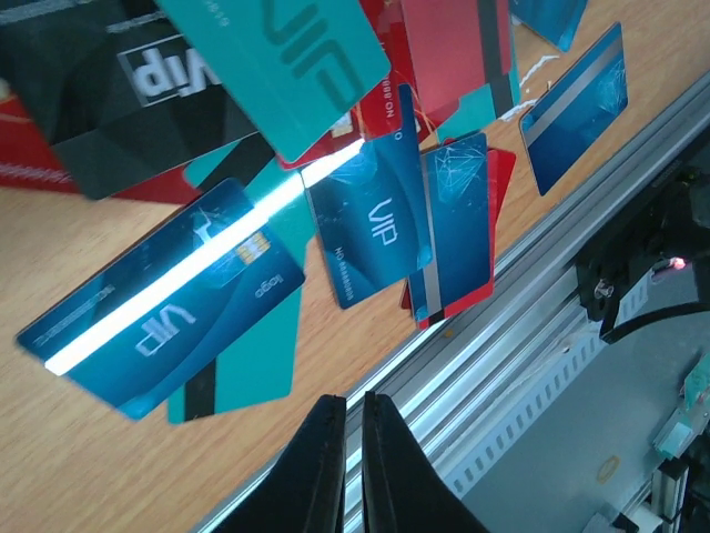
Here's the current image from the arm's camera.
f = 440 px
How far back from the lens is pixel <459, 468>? It's 30 centimetres away.
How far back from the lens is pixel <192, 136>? It's 14 centimetres away.
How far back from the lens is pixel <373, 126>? It's 17 centimetres away.
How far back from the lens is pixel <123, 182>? It's 13 centimetres away.
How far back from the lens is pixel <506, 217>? It's 24 centimetres away.
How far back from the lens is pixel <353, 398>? It's 23 centimetres away.
